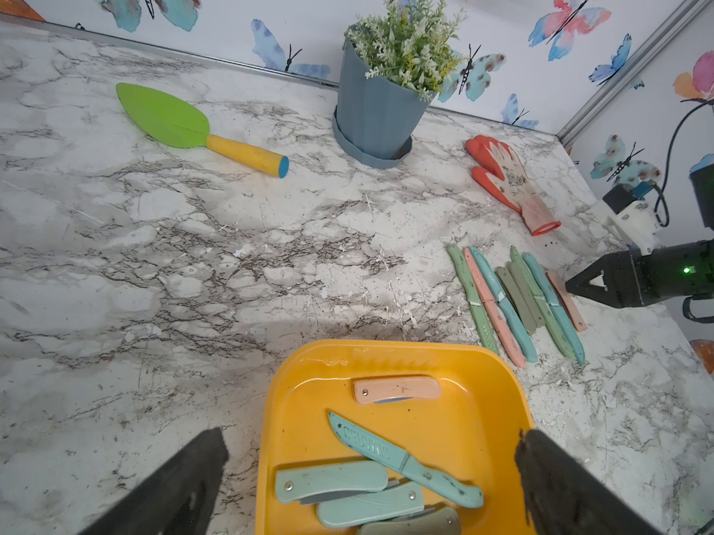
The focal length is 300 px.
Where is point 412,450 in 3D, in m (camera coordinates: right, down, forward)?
(0.054, 0.166, 0.287)

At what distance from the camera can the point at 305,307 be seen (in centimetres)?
32.8

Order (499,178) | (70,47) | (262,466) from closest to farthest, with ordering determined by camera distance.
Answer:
(262,466)
(70,47)
(499,178)

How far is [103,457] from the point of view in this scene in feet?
0.739

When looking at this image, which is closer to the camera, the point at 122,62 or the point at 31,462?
the point at 31,462

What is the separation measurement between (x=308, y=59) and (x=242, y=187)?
0.292m

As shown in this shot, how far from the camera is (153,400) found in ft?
0.819

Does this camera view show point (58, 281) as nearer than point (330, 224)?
Yes

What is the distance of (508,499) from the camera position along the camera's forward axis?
261 millimetres

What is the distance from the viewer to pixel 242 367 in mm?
281

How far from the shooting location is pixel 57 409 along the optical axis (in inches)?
9.05

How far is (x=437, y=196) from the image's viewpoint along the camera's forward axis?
0.484 m

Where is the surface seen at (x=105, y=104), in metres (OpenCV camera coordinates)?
(-0.297, -0.180, 0.368)

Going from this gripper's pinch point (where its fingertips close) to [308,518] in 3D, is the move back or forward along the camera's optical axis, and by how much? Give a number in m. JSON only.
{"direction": "forward", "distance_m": 0.147}

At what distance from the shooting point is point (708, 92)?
0.551 meters

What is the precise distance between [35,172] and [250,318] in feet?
0.814

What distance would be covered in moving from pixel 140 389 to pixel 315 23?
528mm

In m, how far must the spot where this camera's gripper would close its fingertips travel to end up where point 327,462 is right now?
0.204

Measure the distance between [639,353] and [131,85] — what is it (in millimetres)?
799

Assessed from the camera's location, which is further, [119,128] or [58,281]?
[119,128]

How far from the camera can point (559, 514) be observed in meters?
0.071

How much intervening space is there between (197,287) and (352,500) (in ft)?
0.757

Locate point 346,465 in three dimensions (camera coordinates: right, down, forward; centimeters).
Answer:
(-0.8, 16.0, 25.7)

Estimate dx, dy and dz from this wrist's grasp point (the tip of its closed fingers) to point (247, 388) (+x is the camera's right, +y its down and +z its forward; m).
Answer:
(-0.102, 0.051, 0.181)

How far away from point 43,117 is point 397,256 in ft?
1.376

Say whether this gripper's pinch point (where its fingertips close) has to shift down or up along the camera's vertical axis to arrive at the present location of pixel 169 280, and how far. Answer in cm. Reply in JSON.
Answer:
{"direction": "up", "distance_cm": 4.0}

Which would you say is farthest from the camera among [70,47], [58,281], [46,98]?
[70,47]
